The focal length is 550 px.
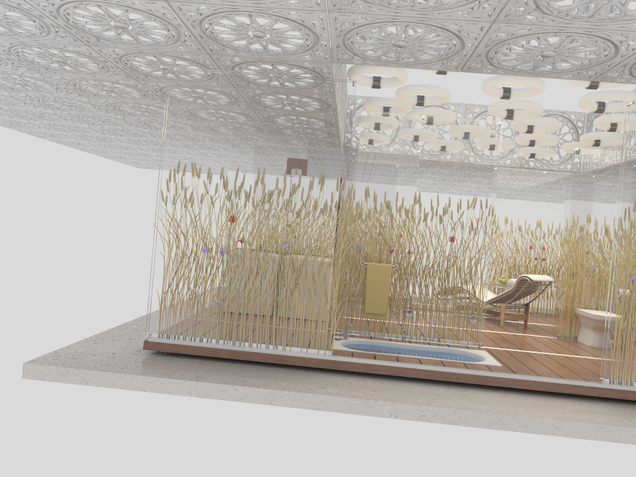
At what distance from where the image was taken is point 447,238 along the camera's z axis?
6.35m

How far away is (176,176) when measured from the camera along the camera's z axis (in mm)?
5265

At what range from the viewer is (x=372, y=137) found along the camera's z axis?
639 centimetres

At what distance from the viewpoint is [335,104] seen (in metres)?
5.17

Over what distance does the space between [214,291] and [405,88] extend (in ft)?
11.9

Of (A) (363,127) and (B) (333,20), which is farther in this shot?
(A) (363,127)

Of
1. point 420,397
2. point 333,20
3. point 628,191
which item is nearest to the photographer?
point 333,20

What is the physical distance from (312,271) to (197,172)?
1.44 metres

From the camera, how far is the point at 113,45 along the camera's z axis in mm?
5362

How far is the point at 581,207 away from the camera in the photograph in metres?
7.47

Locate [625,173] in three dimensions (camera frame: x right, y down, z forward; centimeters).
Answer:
(280, -59, 501)

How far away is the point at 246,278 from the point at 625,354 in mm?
3552

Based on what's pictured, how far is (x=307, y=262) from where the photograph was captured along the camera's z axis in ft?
17.1

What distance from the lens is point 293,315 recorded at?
5.21 metres

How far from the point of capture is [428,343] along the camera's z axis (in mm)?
6340

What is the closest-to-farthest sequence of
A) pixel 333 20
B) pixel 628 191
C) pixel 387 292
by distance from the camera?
1. pixel 333 20
2. pixel 628 191
3. pixel 387 292

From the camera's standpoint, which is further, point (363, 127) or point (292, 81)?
point (363, 127)

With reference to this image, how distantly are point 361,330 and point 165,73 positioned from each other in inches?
146

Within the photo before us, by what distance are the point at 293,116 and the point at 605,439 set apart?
3.81m

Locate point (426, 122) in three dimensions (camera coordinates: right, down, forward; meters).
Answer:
(1.25, -1.34, 6.35)

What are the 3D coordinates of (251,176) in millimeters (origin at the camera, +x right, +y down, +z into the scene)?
(-627, -591, 5218)

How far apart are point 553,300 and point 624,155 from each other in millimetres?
5417

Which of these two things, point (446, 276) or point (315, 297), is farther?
point (446, 276)
